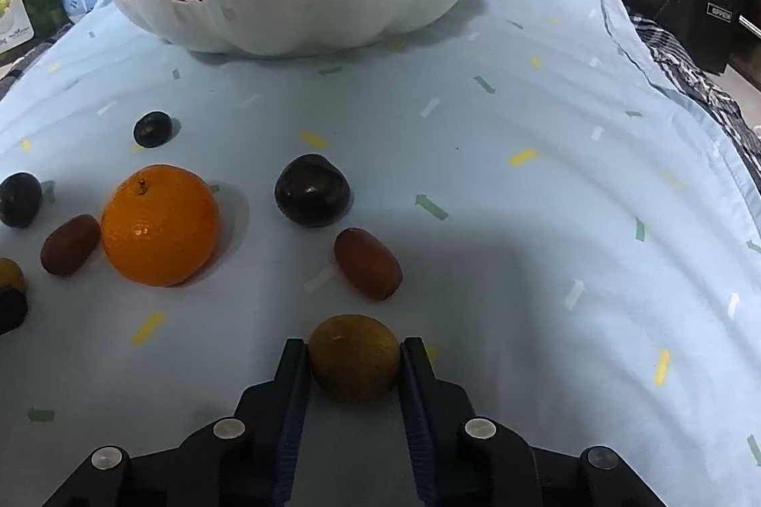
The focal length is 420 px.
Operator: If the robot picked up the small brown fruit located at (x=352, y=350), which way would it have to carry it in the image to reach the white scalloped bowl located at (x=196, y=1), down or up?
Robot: up
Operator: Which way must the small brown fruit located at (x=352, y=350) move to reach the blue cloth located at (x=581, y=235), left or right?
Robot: right
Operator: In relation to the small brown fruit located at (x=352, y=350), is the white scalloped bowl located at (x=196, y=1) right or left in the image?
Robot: left
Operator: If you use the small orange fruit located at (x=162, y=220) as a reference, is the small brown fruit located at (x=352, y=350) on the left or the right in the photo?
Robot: right
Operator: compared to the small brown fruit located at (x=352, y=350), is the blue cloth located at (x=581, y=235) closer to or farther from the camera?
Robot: farther
